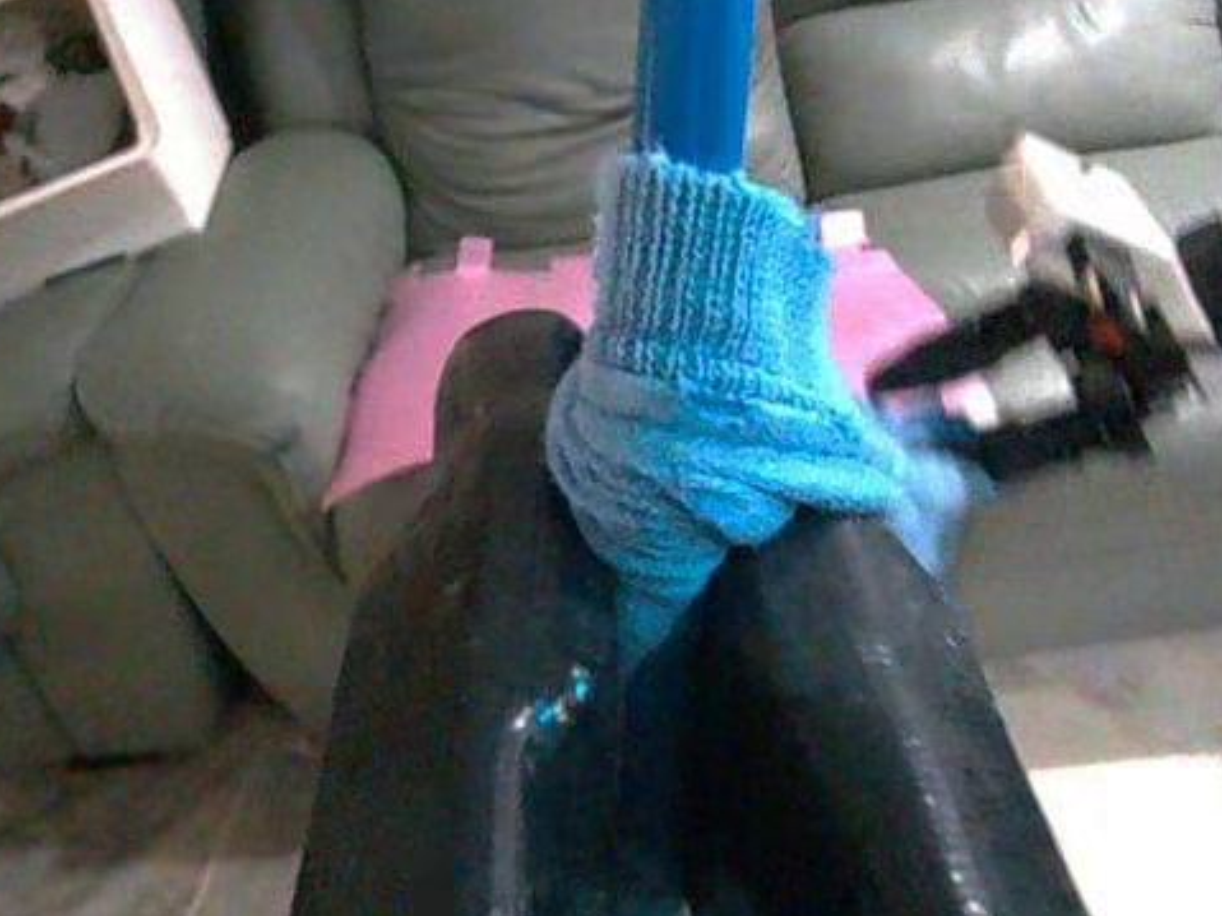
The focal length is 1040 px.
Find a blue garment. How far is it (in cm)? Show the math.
Location: (707, 419)
Opposite edges: (638, 154), (778, 530)
Span in the image = √((778 - 638)² + (530 - 154)²) = 401 px
Real span ≈ 2.4 cm
Depth = focal length · real span / span in the image = 1040 · 2.4 / 401 = 6.2 cm
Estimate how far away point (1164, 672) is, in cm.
108.5
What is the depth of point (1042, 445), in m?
0.38
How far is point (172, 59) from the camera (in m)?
1.17
